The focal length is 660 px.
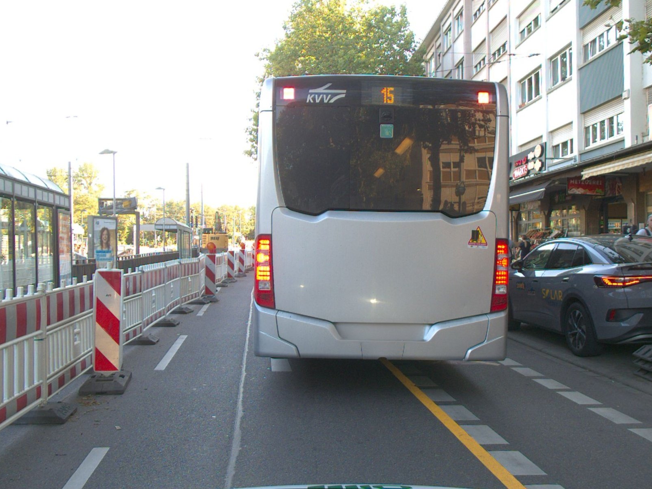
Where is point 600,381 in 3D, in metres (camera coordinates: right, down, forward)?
(3.15, 1.50, 7.58)

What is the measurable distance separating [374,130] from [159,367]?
3.84 metres

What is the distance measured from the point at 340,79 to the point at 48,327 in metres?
3.43

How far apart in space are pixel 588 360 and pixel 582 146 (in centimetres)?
1585

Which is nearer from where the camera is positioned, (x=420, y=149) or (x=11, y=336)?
(x=11, y=336)

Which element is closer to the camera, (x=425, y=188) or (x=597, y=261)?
(x=425, y=188)

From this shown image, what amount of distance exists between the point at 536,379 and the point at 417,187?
2677mm

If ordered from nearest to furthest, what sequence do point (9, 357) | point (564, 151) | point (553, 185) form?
point (9, 357)
point (553, 185)
point (564, 151)

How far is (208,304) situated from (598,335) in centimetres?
1035

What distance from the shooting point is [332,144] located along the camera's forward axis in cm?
623

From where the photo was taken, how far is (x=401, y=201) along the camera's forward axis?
6.25 meters

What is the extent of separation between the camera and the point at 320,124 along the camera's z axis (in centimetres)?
627

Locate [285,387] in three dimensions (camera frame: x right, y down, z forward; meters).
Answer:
(-0.37, 1.25, 6.03)

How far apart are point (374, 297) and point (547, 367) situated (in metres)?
3.38

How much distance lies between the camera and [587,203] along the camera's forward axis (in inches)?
901

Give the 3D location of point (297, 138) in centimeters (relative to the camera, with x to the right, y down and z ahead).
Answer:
(-27, -96, 623)

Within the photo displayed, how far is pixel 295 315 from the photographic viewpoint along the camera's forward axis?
20.6 feet

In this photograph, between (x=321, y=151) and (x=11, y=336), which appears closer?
(x=11, y=336)

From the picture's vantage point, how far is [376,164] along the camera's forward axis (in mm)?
6310

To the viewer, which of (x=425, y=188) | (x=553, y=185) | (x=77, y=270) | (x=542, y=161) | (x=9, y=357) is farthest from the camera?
(x=553, y=185)

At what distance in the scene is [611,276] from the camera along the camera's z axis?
843 cm

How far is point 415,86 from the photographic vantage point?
6.39m

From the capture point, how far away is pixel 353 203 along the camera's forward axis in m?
6.30
